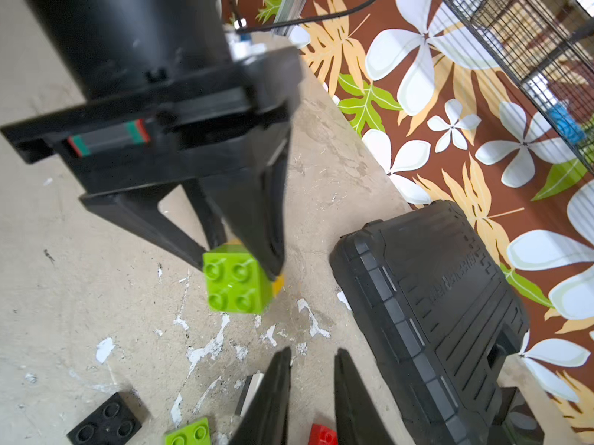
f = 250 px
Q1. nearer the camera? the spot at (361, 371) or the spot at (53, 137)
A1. spot at (53, 137)

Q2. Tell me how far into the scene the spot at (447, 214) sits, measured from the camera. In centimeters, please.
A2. 48.7

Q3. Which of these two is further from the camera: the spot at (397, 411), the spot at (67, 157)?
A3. spot at (397, 411)

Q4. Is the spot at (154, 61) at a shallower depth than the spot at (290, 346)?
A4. Yes

